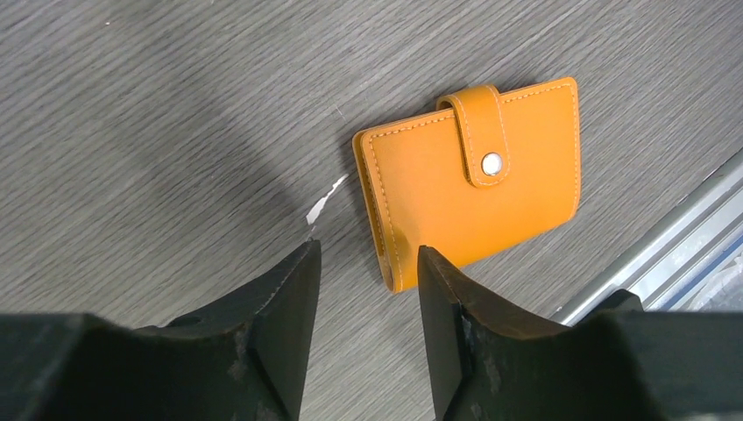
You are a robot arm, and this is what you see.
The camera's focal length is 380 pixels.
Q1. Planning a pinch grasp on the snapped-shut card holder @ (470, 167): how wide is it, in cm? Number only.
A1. 10.6

